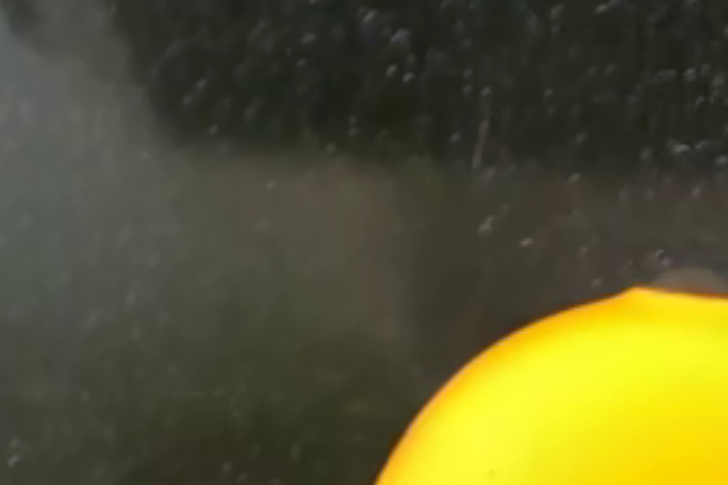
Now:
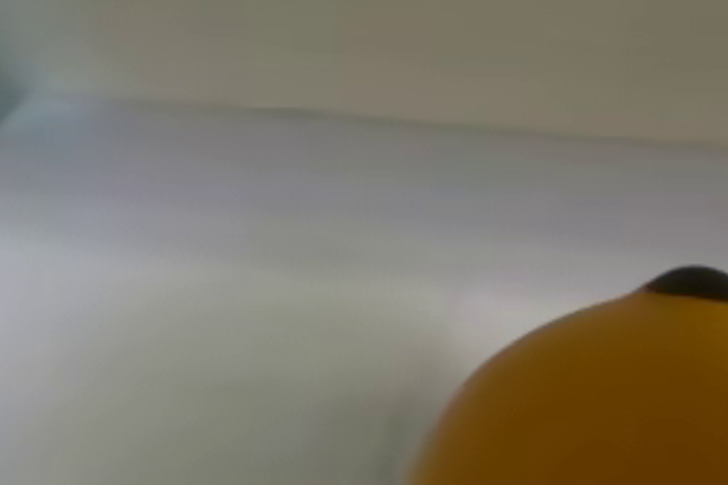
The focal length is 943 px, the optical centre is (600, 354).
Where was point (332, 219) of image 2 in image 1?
out of view
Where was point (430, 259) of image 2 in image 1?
out of view
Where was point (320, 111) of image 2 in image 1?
out of view
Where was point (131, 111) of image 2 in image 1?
out of view
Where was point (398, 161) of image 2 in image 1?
out of view
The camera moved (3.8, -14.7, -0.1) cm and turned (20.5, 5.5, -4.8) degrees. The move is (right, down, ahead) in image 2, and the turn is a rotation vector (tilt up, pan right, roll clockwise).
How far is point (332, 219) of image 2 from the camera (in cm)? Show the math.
Same point in image 1: out of view, so can't triangulate
Depth: about 26.5 cm
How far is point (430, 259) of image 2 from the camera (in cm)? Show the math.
Same point in image 1: out of view, so can't triangulate
Depth: about 25.3 cm
